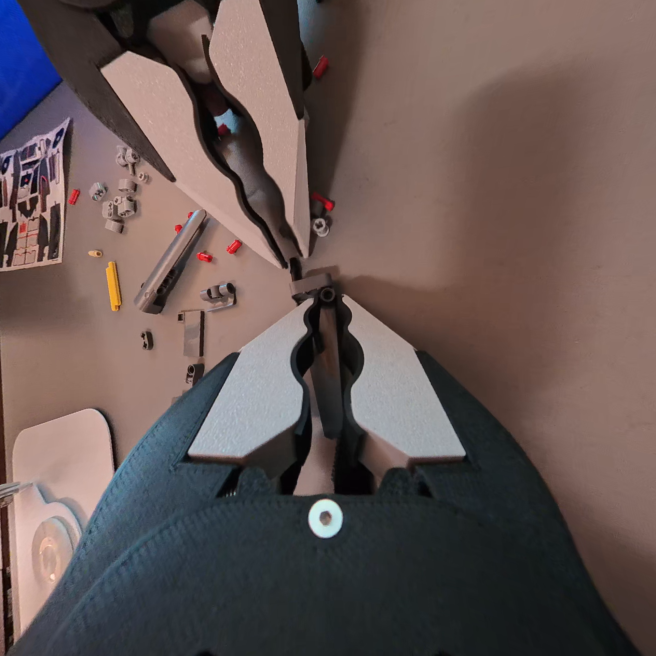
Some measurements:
Question: Which is closer: the point at (35,538), the point at (651,567)?
Answer: point at (651,567)

Question: Figure out whether the point at (184,154) or the point at (119,191) is nearer the camera.
Answer: point at (184,154)

Question: I'd like the distance from the camera to the point at (359,465). Give it in cm. Just the number.
Answer: 14.3

Question: Say how far the point at (35,538) is from the point at (119,191). Give it in cm. Just the number.
Answer: 31.5

Question: The point at (644,632) — depth in cm? Just the number.
Answer: 9.8

